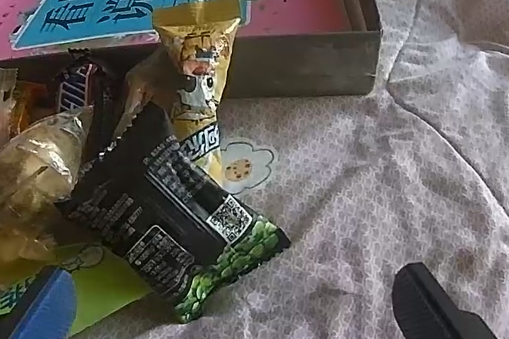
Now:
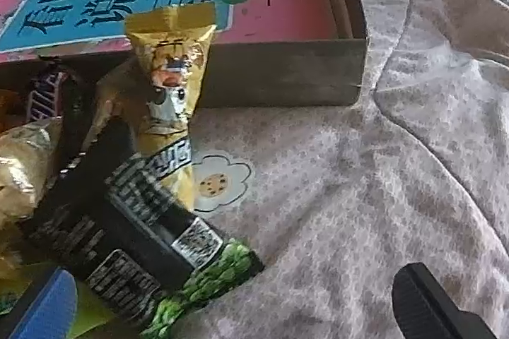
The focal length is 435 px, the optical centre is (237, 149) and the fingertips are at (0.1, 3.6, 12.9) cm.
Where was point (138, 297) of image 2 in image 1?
[175, 271]
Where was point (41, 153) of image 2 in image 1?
[75, 139]
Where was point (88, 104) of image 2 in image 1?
[117, 93]
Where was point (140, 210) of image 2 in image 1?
[177, 188]
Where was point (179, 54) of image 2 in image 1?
[207, 45]
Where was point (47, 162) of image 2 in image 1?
[80, 147]
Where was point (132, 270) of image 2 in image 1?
[169, 245]
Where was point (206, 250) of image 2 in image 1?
[238, 226]
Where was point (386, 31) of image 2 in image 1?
[397, 25]
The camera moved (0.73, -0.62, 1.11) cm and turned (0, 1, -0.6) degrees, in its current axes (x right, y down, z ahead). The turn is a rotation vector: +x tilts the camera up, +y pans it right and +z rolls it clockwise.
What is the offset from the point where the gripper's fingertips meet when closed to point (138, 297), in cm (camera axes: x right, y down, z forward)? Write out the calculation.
Same point in image 1: (175, 271)
Lens distortion: too large to triangulate
Depth by eye ≈ 13.4 cm
Right of the camera ≈ -3.2 cm
Down from the camera ≈ 4.9 cm
Offset = (right, down, depth) - fingertips = (-3.2, 4.9, 13.4) - (0.1, 3.6, 12.9) = (-3.3, 1.3, 0.5) cm
Is that point where the fingertips would close? maybe
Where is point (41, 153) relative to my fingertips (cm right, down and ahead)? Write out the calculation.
Same point in image 1: (75, 139)
Lens distortion: too large to triangulate
Depth by eye ≈ 16.1 cm
Right of the camera ≈ -7.8 cm
Down from the camera ≈ 0.2 cm
Offset = (right, down, depth) - fingertips = (-7.8, 0.2, 16.1) - (0.1, 3.6, 12.9) = (-7.9, -3.4, 3.2) cm
Is that point where the fingertips would close? no
